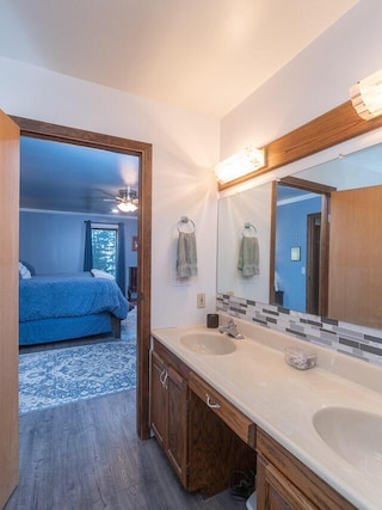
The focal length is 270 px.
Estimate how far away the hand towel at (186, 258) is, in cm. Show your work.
Edge pixels: (186, 232), (186, 280)
Actual span ~ 34.8 cm
Span in the image = 280 - 232 = 48 px
Distance = focal length * actual span / span in the image = 270 * 34.8 / 48 = 195.8 cm
